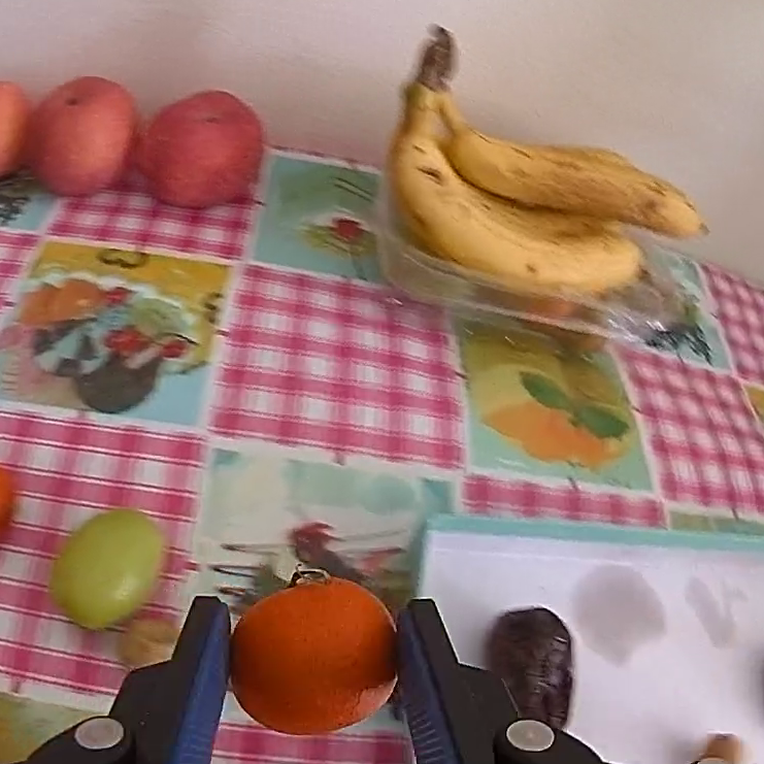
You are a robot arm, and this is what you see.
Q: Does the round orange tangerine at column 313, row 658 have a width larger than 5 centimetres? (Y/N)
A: N
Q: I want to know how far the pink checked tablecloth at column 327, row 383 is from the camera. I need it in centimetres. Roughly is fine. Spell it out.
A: Thirty-one centimetres
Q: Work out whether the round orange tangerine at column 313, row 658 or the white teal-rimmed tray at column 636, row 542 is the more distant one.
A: The white teal-rimmed tray
